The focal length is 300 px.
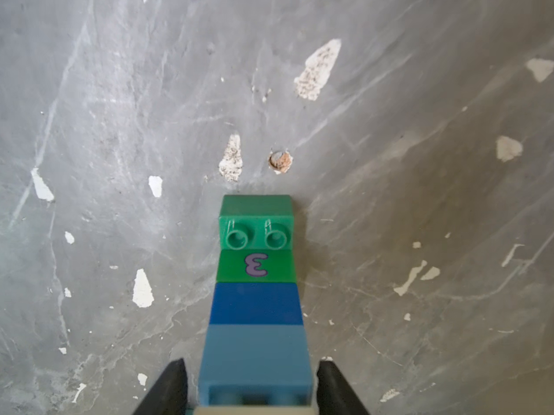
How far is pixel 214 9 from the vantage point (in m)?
0.105

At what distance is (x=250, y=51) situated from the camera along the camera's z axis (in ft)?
0.369

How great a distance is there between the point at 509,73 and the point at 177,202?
0.472 ft

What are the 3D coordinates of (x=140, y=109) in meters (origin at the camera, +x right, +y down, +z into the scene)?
(-0.057, -0.038, 0.118)

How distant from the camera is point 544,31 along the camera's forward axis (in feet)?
0.390

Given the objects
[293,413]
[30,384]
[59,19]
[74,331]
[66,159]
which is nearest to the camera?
[293,413]

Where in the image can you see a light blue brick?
[255,355]

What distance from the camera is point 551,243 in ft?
0.535

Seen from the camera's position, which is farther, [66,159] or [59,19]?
[66,159]

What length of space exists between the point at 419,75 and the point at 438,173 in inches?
1.65

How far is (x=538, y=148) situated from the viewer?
13.9 cm

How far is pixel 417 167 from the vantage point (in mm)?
139

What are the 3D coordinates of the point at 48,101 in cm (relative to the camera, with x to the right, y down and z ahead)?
(-9.5, -4.1, 11.3)

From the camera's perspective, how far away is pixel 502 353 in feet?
0.659

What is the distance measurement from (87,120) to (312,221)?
0.360ft

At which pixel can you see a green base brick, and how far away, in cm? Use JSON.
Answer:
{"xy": [256, 221], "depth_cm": 12.0}

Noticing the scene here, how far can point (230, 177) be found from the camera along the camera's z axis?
0.134 meters

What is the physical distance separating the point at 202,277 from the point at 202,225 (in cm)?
3.2
